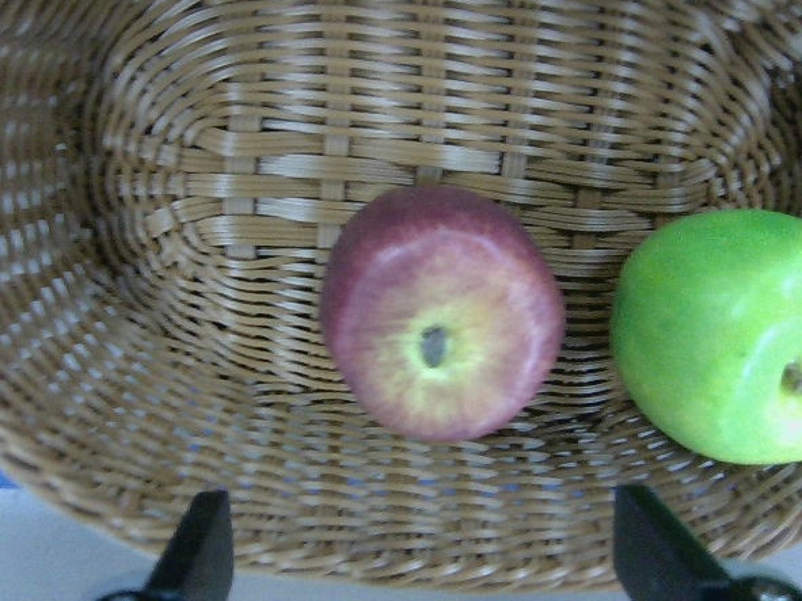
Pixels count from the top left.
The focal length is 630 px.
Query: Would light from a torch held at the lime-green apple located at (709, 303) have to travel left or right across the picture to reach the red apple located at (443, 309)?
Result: left
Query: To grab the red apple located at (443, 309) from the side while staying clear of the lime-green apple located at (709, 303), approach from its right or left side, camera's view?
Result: left
